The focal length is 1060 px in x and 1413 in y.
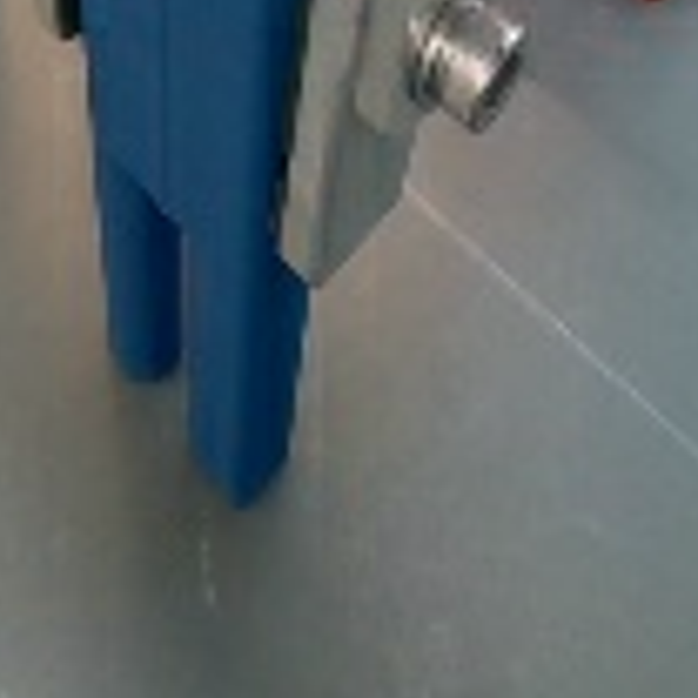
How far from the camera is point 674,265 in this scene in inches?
8.75

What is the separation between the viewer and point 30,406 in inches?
7.57

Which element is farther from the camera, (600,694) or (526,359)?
(526,359)

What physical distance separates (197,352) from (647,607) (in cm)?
8.5

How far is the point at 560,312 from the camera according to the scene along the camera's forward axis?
215 millimetres

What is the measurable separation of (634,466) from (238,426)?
76 millimetres

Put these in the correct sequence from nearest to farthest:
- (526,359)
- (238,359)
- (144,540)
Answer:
(238,359) < (144,540) < (526,359)

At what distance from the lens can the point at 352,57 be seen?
112 mm

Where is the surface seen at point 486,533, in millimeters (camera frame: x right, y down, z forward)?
(23, 24, 194)

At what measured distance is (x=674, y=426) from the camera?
208mm

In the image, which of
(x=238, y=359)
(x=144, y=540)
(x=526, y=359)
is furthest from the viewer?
(x=526, y=359)

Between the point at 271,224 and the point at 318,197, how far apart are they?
0.048 feet

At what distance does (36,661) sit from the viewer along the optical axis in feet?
0.571

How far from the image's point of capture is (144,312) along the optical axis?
185mm

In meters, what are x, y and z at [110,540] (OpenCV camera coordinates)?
(-0.042, 0.026, 0.184)

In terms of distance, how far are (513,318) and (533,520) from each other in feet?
0.104

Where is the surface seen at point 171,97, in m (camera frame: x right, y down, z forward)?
(-0.023, -0.025, 0.135)

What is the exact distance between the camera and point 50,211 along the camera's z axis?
0.210 meters

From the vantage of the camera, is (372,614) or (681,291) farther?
(681,291)

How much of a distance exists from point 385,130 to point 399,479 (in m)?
0.086

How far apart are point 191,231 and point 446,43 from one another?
5.1 centimetres

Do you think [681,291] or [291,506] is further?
[681,291]

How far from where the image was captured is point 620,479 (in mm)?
202
